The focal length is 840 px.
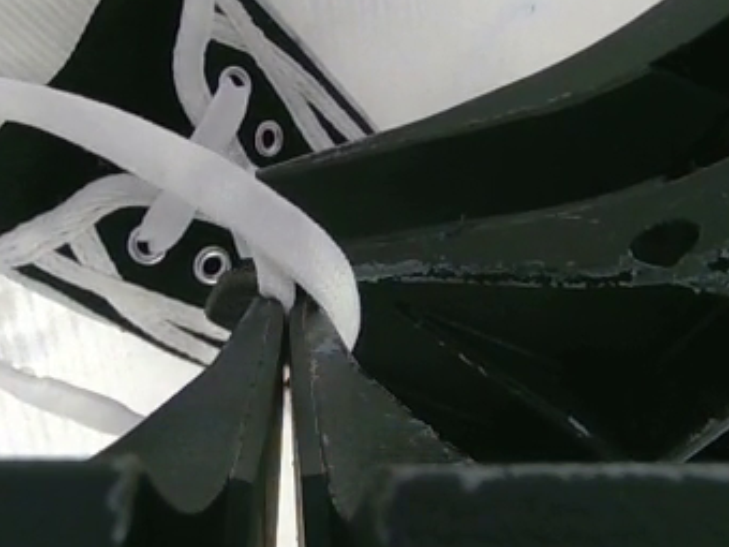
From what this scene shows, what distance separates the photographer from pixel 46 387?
23.0cm

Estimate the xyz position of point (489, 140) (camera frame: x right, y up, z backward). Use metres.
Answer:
(0.024, 0.025, -0.161)

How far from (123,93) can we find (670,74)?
0.108m

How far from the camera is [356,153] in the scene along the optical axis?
0.541 feet

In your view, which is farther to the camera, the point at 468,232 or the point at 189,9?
the point at 189,9

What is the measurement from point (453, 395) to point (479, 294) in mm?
23

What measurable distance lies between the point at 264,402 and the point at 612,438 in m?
0.077

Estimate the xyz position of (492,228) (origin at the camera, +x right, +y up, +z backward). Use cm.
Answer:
(2.1, 0.7, -14.0)

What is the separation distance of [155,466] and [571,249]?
0.255ft

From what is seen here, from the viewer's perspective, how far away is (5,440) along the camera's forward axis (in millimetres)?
227

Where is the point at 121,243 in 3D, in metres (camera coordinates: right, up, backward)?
(-0.052, 0.006, -0.177)

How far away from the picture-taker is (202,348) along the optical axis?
0.645ft

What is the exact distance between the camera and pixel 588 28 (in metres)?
0.352

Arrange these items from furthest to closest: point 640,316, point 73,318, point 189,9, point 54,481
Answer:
point 73,318, point 189,9, point 640,316, point 54,481

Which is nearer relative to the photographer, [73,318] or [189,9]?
[189,9]

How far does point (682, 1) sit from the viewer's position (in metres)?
0.155

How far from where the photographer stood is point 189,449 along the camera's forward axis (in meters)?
0.082

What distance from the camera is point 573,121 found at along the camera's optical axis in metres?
0.157

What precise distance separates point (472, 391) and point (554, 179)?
44mm

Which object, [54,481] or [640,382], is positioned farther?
[640,382]

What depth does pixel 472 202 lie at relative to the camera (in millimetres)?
170

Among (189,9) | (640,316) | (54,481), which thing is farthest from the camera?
(189,9)
